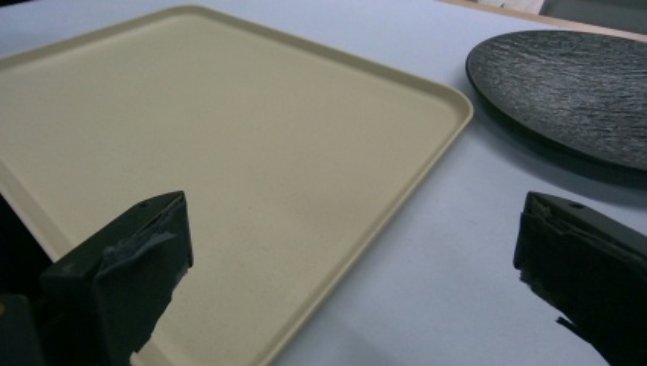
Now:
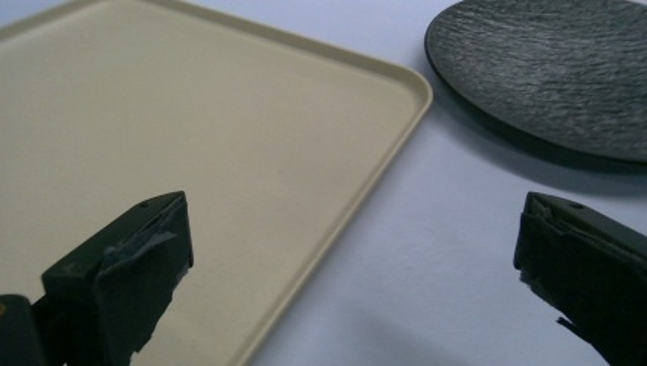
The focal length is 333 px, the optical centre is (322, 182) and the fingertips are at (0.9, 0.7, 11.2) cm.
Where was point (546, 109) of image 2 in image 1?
[577, 130]
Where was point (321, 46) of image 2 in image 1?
[371, 64]
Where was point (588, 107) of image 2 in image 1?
[617, 131]
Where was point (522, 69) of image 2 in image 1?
[554, 96]
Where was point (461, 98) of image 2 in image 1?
[501, 113]
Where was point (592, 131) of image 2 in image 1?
[622, 150]
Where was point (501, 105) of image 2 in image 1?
[536, 123]
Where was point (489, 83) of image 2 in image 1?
[524, 104]
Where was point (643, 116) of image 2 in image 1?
out of view
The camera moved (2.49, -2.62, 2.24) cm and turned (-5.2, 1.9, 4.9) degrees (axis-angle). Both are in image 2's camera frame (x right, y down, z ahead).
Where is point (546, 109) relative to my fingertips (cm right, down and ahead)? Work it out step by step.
In image 1: (577, 130)
Lens distortion: small
With the camera's turn undone = (577, 130) rotated by (5.2, -1.9, -4.9) degrees = (558, 79)
Disparity in y = 79 - 109 = -30 px
Pixels from centre = 79 - 182 = -103 px
Depth = (focal length * move down - pixels from centre * move ahead) / disparity = (333 * (-2.62) - (-103) * 2.24) / (-30) = (-872.46 - (-230.72)) / (-30) = -641.74 / (-30) = 21.4 cm
Right of the camera ≈ 14.5 cm
Down from the camera ≈ -4.8 cm
Offset = (right, down, depth) - fingertips = (14.5, -4.8, 21.4) - (0.9, 0.7, 11.2) = (13.6, -5.5, 10.2) cm
Is that point where the fingertips would close? no
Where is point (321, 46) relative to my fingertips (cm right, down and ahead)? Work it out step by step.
In image 1: (371, 64)
Lens distortion: small
With the camera's turn undone = (371, 64) rotated by (5.2, -1.9, -4.9) degrees = (350, 26)
Disparity in x = 350 - 321 = 29 px
Pixels from centre = 350 - 322 = 28 px
Depth = (focal length * move right - pixels from centre * move ahead) / disparity = (333 * 2.49 - 28 * 2.24) / 29 = (829.17 - 62.72) / 29 = 766.45 / 29 = 26.4 cm
Right of the camera = (x - centre x) * depth / focal length = (321 - 322) * 26.4 / 333 = -0.1 cm
Down from the camera = (y - centre y) * depth / focal length = (46 - 182) * 26.4 / 333 = -10.8 cm
Offset = (right, down, depth) - fingertips = (-0.1, -10.8, 26.4) - (0.9, 0.7, 11.2) = (-1.0, -11.5, 15.2) cm
Is that point where the fingertips would close? no
